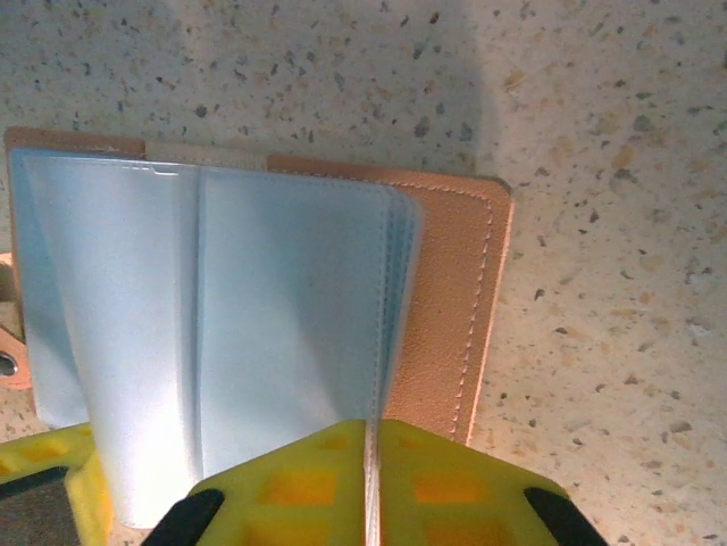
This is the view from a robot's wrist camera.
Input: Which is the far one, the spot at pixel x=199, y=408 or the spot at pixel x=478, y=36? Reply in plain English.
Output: the spot at pixel x=199, y=408
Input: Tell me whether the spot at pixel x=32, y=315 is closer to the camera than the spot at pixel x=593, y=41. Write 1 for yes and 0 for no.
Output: 0
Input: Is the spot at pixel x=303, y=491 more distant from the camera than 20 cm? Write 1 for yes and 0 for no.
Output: 0
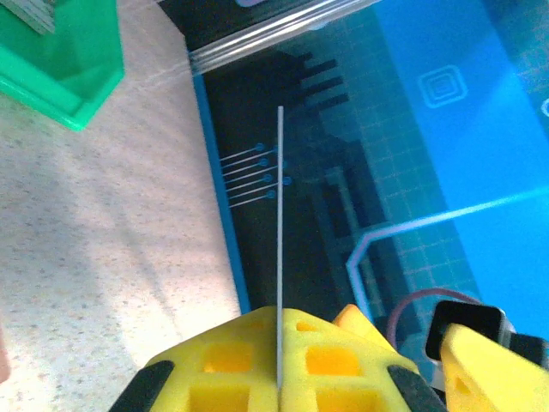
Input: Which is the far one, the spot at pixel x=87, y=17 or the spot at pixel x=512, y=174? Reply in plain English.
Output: the spot at pixel x=512, y=174
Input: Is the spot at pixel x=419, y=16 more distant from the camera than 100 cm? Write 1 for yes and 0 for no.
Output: 0
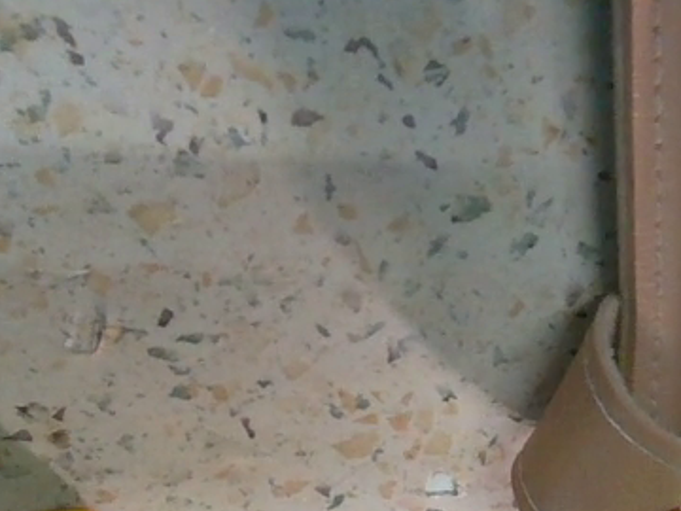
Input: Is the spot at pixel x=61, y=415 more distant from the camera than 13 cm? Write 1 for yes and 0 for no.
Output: 0
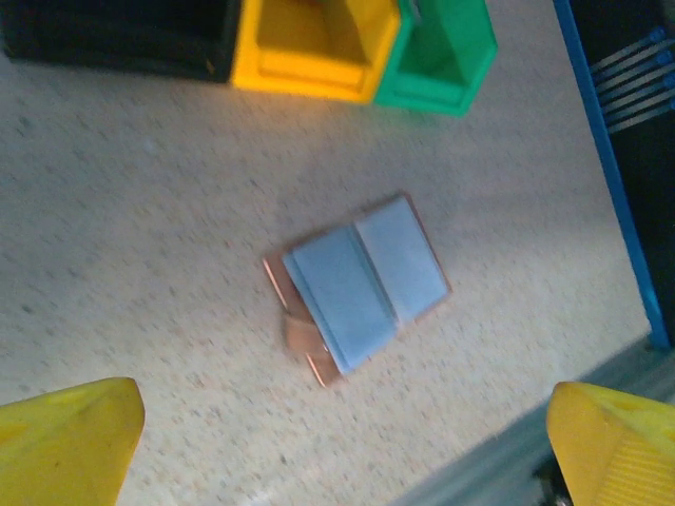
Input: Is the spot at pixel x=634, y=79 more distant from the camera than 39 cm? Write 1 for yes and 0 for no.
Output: 1
